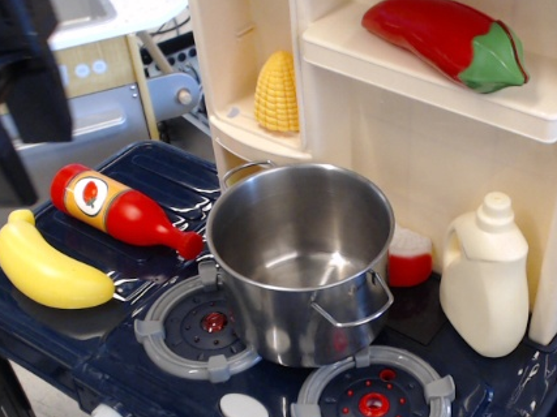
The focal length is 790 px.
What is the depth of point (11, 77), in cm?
34.3
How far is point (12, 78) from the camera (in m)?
0.344
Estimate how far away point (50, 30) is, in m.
0.317
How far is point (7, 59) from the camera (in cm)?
30.5
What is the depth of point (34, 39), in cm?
30.5
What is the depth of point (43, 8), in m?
0.313
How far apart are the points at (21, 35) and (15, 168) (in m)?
0.055
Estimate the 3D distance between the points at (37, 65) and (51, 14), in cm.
4.2
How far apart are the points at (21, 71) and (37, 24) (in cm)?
5.1
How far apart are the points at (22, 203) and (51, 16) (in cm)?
7.8
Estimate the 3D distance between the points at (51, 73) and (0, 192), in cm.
6.1
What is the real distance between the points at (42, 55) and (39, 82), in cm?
1.4
